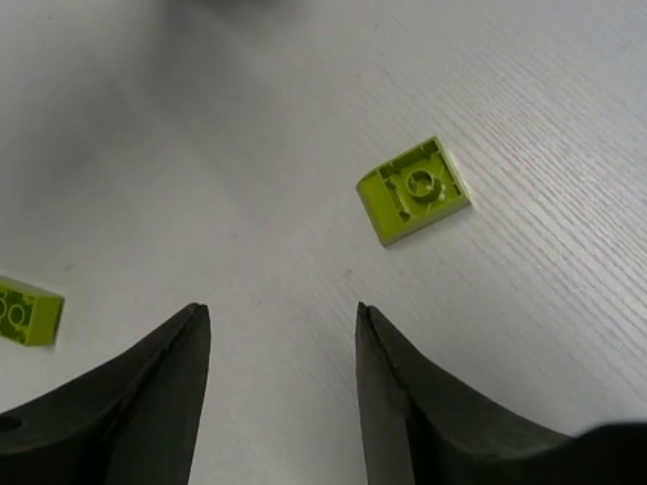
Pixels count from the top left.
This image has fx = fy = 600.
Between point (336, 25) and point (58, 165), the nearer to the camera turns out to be point (336, 25).
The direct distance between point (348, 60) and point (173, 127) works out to 11 cm.
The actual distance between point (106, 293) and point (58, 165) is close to 9 cm.
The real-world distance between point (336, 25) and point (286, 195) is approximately 10 cm.
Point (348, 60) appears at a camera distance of 32 cm.
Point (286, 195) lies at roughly 32 cm from the camera.
